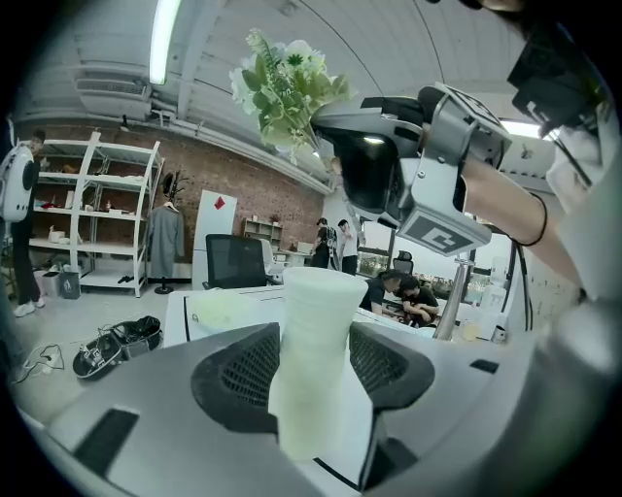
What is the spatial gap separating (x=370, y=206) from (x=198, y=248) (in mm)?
2301

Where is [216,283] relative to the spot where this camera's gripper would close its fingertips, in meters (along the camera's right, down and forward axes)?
(-0.647, 0.170, 0.748)

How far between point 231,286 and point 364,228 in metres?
3.30

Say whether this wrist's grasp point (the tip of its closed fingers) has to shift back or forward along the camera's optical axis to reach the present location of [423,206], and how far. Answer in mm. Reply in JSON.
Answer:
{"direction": "back", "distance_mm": 29}

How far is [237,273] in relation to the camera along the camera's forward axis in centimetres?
102.7

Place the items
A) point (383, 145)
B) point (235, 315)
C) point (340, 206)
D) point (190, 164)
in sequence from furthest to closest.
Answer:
point (340, 206) → point (190, 164) → point (235, 315) → point (383, 145)

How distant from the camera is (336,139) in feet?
0.40

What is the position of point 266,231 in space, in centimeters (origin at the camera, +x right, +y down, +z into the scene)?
(-98.4, -40.3, 303.8)

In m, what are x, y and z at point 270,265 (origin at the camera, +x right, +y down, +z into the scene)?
(-0.659, 0.237, 2.231)

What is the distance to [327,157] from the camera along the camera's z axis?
150 mm

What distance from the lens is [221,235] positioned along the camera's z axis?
101.1 cm

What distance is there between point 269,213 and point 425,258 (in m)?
3.46

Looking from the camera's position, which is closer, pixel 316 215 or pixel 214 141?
pixel 214 141

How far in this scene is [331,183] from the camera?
3795mm

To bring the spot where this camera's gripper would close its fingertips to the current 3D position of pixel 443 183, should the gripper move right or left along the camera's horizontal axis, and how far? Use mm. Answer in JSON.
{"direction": "right", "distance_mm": 80}

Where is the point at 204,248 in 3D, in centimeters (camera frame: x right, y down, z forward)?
(-152.8, -1.9, 180.1)

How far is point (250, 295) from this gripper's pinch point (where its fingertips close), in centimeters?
47.7

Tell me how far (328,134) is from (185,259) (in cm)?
292.9

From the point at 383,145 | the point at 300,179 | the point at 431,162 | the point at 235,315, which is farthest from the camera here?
the point at 300,179

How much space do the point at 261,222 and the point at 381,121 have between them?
120.41 inches

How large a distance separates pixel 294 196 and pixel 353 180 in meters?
3.62

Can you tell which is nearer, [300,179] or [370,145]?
[370,145]

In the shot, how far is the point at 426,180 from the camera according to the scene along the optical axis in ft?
0.26

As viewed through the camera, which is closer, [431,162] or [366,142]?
[431,162]

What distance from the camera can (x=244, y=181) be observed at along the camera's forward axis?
260.2cm

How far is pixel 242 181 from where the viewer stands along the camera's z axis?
2.58 m

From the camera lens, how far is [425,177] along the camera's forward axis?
0.08 meters
